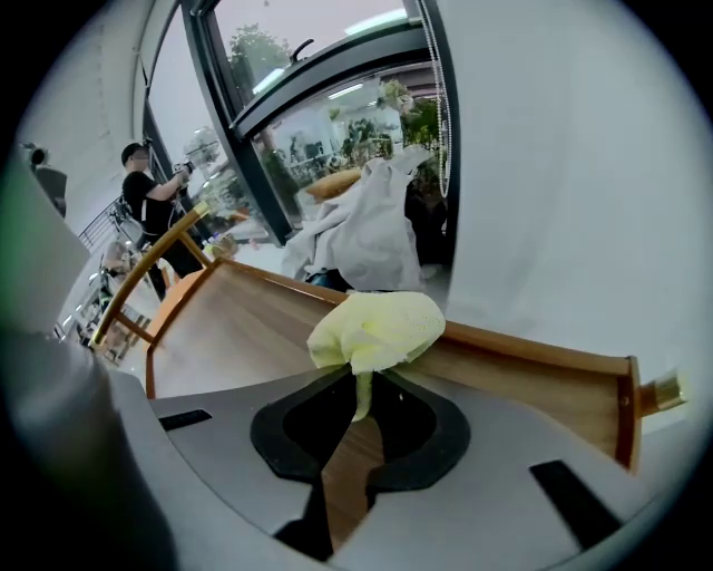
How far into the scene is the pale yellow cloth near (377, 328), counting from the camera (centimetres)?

roughly 10.3 centimetres

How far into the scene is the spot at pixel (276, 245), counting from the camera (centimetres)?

roughly 94.5 centimetres

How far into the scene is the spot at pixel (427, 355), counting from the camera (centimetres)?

roughly 10.3 centimetres

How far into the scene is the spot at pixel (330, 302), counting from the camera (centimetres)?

roughly 15.4 centimetres

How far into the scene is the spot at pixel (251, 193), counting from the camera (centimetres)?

roughly 69.8 centimetres

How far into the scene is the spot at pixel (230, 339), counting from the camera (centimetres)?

roughly 16.9 centimetres

